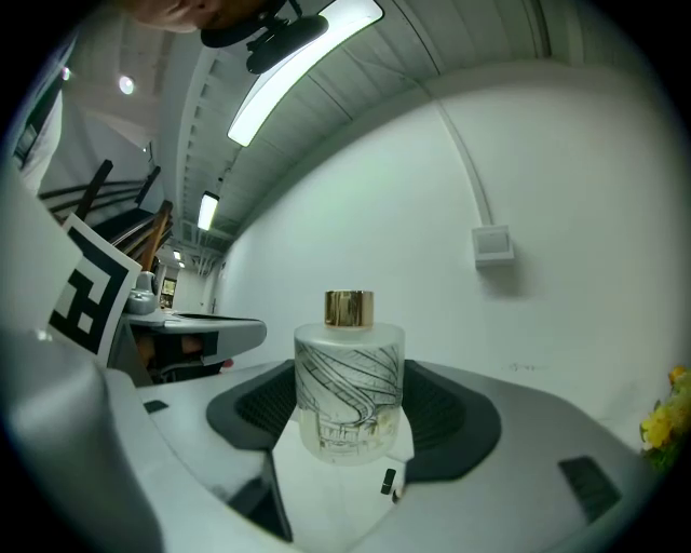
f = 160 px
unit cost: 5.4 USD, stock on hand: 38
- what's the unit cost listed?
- 5.4 USD
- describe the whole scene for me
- A frosted bottle with a shiny gold cap stands between the black pads of a grey gripper, in front of a plain white wall. There's a black-and-white square marker at the left, yellow flowers at the right edge, and long bright lights on the ceiling. Further back on the left is some grey equipment and brown wooden pieces.
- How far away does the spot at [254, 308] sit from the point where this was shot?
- I'd say 1110 mm.
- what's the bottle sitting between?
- the two black textured gripper pads
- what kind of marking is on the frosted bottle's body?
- It has thin dark curving lines running across it, like a line drawing.
